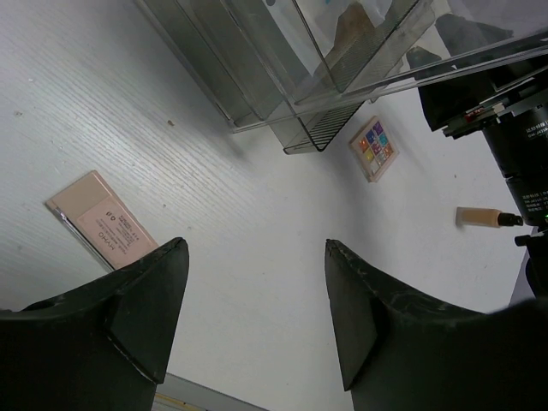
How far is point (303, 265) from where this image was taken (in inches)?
16.86

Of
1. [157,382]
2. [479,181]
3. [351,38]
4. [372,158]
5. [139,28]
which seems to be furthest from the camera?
[479,181]

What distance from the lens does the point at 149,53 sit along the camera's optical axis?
1.015 ft

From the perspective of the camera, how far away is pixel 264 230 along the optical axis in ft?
1.286

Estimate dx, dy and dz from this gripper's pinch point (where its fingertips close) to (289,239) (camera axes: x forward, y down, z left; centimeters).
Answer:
(26.4, 2.1, -3.3)

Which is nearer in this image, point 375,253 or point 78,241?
point 78,241

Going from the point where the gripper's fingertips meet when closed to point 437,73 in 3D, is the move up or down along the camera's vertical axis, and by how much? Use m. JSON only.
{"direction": "up", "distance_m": 0.086}

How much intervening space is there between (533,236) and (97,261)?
390mm

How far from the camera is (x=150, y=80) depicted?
1.022 feet

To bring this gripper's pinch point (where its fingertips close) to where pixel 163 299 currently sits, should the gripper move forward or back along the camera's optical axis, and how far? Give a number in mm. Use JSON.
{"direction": "back", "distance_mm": 34}

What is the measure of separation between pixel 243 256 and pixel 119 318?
11.76 inches

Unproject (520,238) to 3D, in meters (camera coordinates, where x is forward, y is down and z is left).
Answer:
(0.304, 0.027, -0.231)

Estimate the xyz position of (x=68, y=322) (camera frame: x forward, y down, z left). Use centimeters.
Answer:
(6.1, 2.1, 3.7)

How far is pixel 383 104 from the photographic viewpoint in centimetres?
49.4

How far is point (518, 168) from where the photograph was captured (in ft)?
0.998

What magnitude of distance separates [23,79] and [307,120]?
228mm

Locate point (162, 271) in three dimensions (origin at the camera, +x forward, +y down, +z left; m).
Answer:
(0.113, 0.021, 0.035)

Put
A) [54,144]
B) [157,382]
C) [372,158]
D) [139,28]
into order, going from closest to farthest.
[157,382] → [54,144] → [139,28] → [372,158]

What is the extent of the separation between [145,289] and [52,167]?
232 mm

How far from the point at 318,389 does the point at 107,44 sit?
473 millimetres

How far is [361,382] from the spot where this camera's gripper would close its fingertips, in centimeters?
7.4

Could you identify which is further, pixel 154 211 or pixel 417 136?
pixel 417 136

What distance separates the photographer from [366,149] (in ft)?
1.559

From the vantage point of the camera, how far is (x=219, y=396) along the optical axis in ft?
1.233

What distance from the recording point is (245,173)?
37.4 cm

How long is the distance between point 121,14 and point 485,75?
31.6 cm

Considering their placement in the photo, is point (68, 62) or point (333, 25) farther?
point (68, 62)
